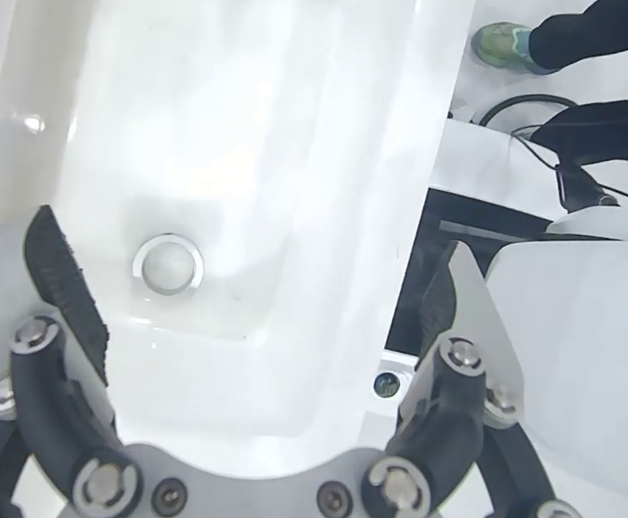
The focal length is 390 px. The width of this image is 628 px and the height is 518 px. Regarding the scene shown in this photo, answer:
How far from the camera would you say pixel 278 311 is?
1.000 ft

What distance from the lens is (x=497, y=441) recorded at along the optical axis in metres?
0.083

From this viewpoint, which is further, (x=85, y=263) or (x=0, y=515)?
(x=85, y=263)

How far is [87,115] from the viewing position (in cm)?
23.6

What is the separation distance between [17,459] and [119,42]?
10.18 inches

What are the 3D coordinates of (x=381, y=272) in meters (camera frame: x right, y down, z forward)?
(0.054, 0.010, 0.326)

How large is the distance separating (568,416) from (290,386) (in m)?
0.214

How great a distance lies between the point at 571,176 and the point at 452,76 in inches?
24.11

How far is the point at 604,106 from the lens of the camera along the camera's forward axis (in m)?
0.882

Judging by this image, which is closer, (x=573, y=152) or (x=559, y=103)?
(x=573, y=152)

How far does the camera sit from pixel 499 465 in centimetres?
8.2

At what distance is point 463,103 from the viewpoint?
1096 mm

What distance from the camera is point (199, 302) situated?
28.3 centimetres

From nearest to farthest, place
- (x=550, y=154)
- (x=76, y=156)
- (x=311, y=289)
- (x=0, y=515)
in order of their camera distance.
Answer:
(x=0, y=515), (x=76, y=156), (x=311, y=289), (x=550, y=154)

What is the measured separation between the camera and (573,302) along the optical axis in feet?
1.063

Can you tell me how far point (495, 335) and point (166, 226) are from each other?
8.97 inches

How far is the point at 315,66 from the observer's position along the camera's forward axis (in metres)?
0.282

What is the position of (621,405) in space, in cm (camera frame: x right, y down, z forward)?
(20.3, 9.7, 28.5)

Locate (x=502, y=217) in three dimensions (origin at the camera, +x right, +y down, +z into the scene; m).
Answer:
(0.359, -0.081, 0.799)

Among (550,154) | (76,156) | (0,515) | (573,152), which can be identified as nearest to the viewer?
(0,515)

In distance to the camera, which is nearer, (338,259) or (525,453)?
(525,453)

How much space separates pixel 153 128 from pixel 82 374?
0.220m

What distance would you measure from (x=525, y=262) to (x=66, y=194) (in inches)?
15.22
